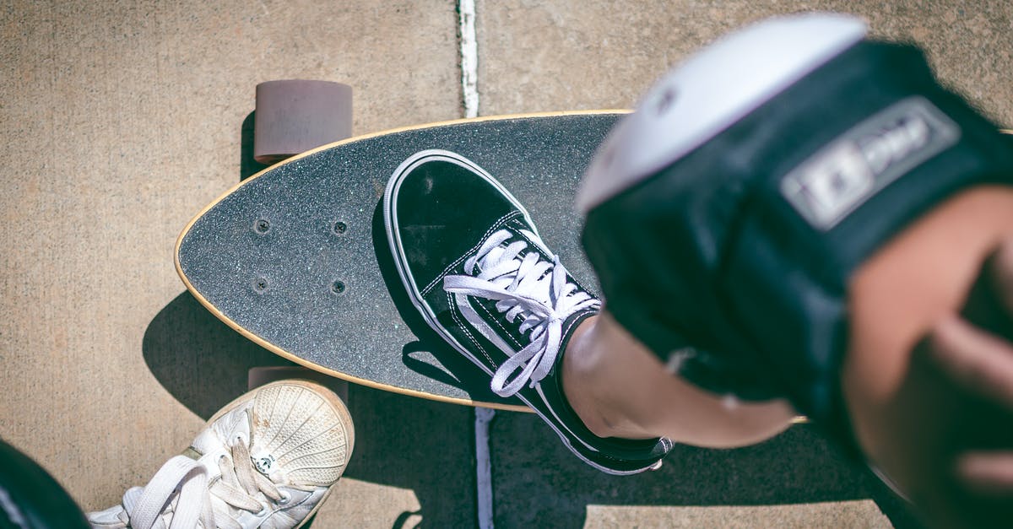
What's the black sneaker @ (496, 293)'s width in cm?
about 10.0 centimetres

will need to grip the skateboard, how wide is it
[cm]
about 20.7 centimetres

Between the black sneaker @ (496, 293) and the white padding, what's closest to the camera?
the white padding

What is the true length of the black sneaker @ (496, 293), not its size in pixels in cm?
about 27.6 centimetres

